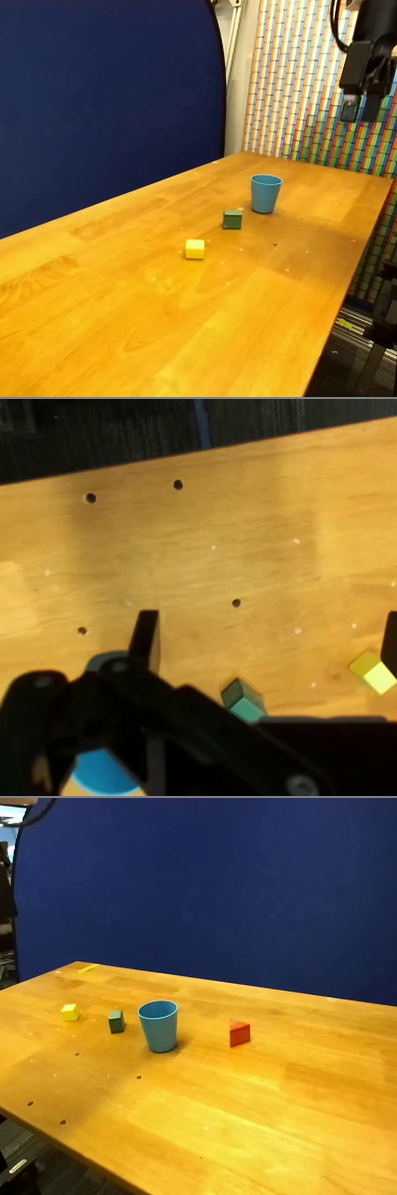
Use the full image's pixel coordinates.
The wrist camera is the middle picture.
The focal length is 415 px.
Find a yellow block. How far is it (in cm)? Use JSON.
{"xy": [371, 671], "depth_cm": 45.0}
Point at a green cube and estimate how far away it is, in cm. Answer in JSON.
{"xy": [242, 700], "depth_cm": 43.4}
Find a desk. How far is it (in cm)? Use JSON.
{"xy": [187, 536], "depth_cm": 40.9}
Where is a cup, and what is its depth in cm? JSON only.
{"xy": [103, 773], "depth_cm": 41.5}
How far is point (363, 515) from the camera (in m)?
0.416
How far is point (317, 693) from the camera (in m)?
0.479
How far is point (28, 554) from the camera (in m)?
0.402
